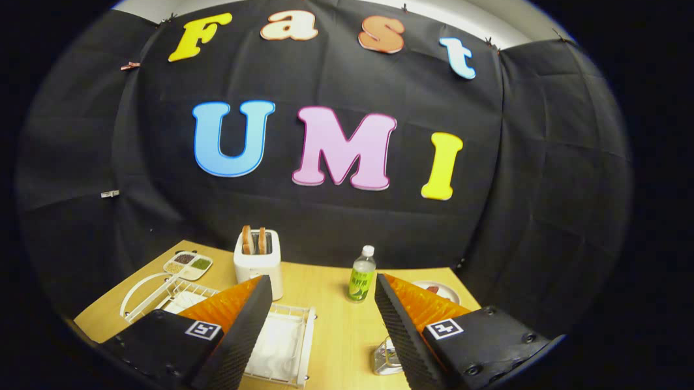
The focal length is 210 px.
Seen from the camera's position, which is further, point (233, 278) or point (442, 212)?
point (442, 212)

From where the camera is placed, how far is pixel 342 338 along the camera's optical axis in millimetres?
407

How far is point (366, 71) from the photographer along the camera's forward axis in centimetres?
66.2

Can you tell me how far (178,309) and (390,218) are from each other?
79.3cm

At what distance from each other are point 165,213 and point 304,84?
825 mm

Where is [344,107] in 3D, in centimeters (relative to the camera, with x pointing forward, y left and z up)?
(68.4, 0.3, 34.8)

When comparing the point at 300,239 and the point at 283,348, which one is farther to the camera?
the point at 300,239

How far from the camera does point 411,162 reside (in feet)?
2.534

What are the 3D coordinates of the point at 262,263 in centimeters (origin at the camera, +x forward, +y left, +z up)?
(45.9, 19.9, -19.1)

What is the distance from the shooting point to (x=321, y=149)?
0.707m

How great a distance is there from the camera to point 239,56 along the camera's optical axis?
56.3 cm

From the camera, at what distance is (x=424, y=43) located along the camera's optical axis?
0.660 m

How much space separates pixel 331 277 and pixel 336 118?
2.041ft

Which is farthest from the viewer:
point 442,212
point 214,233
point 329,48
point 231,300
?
point 442,212

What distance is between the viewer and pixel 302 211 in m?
0.753

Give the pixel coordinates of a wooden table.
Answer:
[335, 340]

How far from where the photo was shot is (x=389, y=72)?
2.217 feet

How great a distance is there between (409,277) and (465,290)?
0.746 feet
